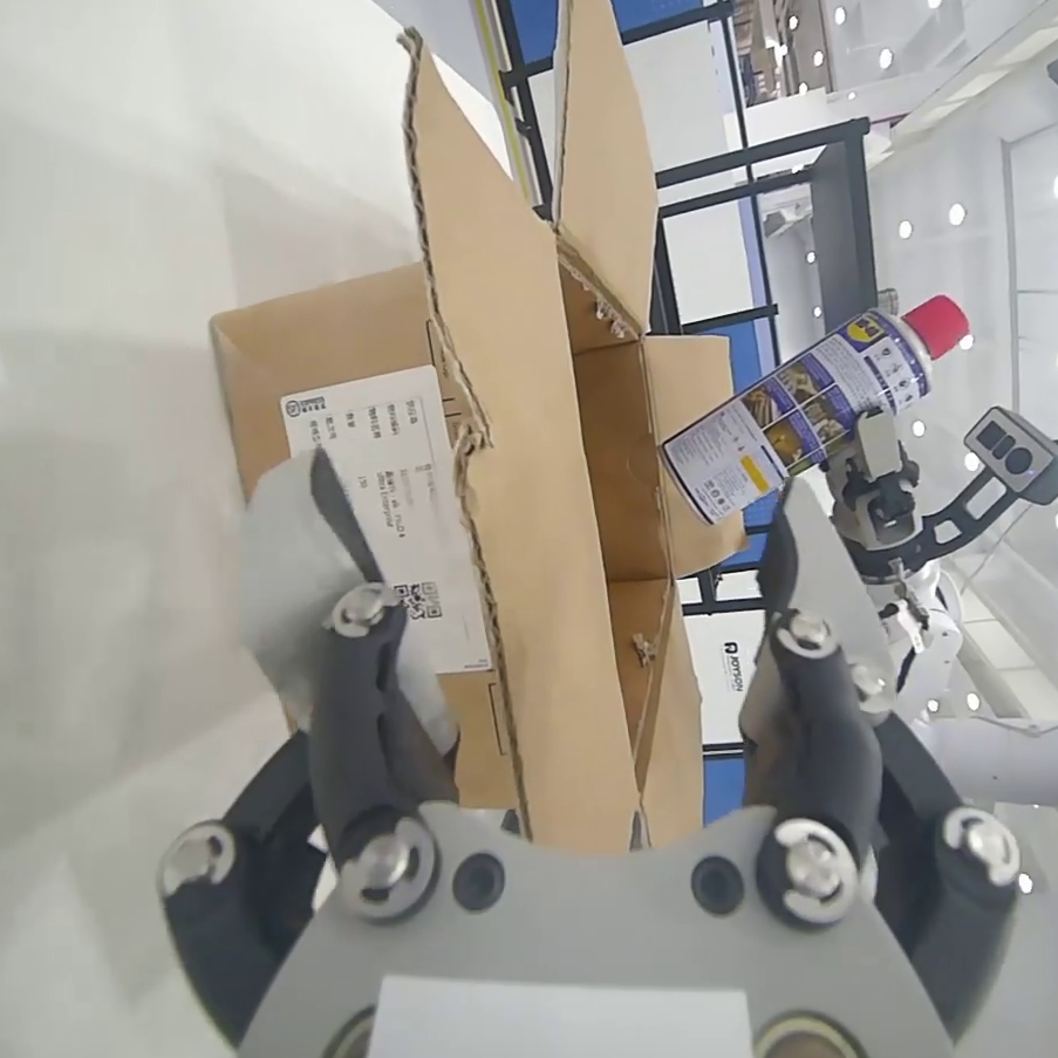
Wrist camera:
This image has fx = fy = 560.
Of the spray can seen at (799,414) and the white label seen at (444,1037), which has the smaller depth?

The white label

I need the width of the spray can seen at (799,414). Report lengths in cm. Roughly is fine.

6cm

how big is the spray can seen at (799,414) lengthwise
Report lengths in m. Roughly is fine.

0.20m

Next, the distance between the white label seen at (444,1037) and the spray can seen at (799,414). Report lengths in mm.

327mm

